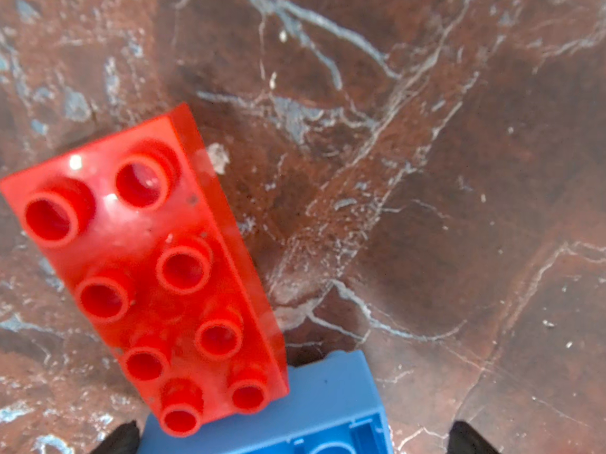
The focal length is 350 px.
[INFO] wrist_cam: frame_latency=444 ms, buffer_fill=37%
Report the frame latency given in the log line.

444 ms

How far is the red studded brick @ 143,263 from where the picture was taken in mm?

66 mm.

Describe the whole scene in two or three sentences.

A red toy brick with eight hollow round studs lies at an angle on the left, overlapping a blue brick at the bottom edge. They rest on a reddish-brown, stone-like surface with pale veins. Dark tips, probably the gripper's fingers, show at the bottom edge on either side of the blue brick.

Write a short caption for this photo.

Red and blue toy bricks on a marbled surface

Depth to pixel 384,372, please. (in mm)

111 mm.

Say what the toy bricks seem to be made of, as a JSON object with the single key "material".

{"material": "plastic"}

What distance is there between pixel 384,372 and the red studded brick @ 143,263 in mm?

80 mm.

